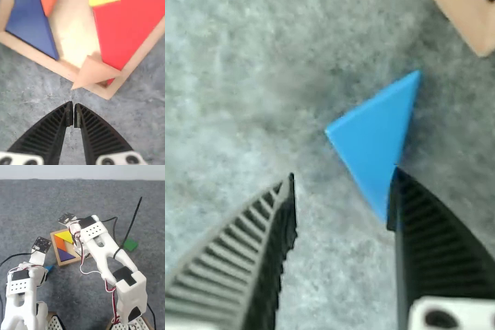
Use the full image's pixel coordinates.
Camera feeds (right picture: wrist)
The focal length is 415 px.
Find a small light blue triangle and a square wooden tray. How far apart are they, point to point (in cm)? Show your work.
Small light blue triangle: pixel (373, 140), depth ≈ 13.0 cm
Square wooden tray: pixel (486, 25), depth ≈ 11.8 cm
Difference across the image ≈ 4.5 cm
Depth difference = 13.0 - 11.8 = 1.2 cm
Distance = √(difference across the image² + depth difference²) = √(4.5² + 1.2²) = 4.7 cm
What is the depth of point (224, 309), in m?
0.08
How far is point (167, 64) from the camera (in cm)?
14.6
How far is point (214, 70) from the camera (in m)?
0.14
